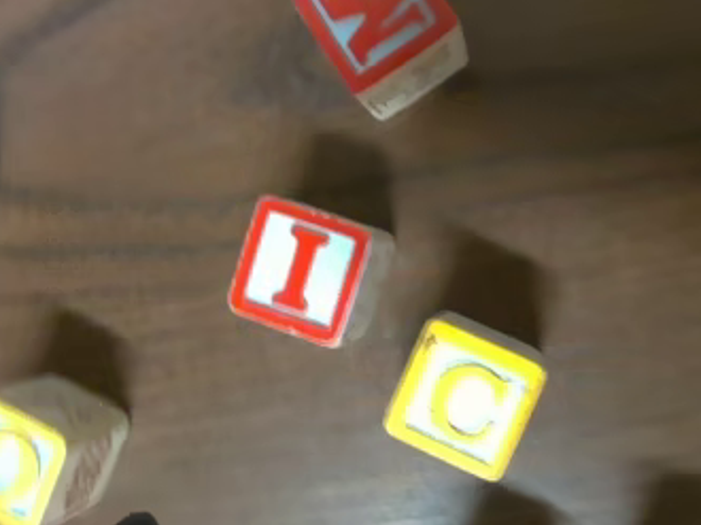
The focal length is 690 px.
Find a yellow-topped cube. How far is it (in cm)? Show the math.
Pixel: (470, 387)
Edges: (405, 367), (527, 422)
Size in pixels = √((527 - 405)² + (422 - 367)²) = 134 px
True size ≈ 3.1 cm
Depth = focal length × true size / size in pixels = 690 × 3.1 / 134 = 16.0 cm
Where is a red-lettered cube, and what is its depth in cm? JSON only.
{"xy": [370, 5], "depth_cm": 16.1}
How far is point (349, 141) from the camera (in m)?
0.194
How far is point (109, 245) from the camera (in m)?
0.204
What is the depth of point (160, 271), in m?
0.203
